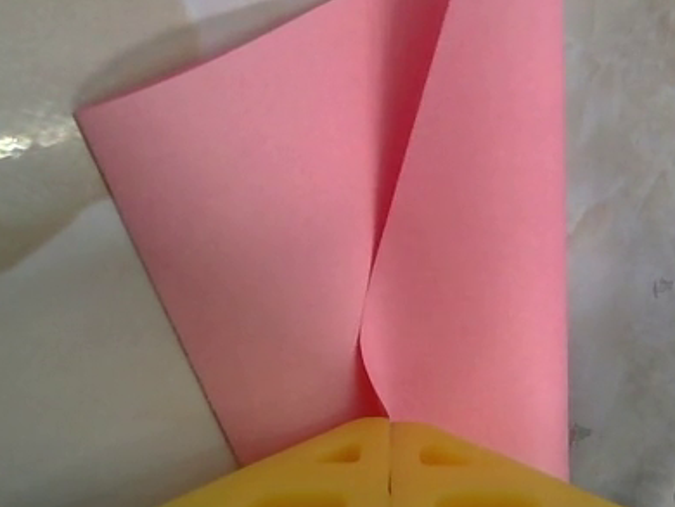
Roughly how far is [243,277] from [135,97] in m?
0.024

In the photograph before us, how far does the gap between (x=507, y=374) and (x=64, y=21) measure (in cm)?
7.8

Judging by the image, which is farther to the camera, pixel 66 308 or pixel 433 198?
pixel 433 198

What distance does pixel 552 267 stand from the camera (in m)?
0.107

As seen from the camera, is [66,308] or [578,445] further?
[578,445]

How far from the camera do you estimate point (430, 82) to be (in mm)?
93

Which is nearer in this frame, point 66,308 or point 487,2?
point 66,308

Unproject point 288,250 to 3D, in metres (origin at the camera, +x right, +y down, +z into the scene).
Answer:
(-0.006, -0.001, 0.085)

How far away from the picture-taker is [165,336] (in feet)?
0.251

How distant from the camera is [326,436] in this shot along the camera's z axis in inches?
3.37

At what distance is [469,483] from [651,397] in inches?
5.09

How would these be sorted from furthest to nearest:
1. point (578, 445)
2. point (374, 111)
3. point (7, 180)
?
point (578, 445) → point (374, 111) → point (7, 180)

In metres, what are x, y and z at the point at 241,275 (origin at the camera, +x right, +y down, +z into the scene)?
(-0.011, 0.003, 0.081)

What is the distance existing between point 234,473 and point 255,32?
1.97 inches

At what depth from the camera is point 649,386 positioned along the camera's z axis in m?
0.178

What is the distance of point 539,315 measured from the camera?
0.106 metres

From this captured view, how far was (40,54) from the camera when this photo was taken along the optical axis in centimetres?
6.3

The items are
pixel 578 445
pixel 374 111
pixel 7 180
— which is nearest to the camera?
pixel 7 180

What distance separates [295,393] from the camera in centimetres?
8.8

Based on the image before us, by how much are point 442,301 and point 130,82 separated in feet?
0.173

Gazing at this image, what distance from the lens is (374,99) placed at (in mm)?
91

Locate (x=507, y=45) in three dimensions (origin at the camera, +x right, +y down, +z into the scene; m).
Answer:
(0.025, -0.030, 0.097)

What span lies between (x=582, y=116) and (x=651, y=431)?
9.6 cm
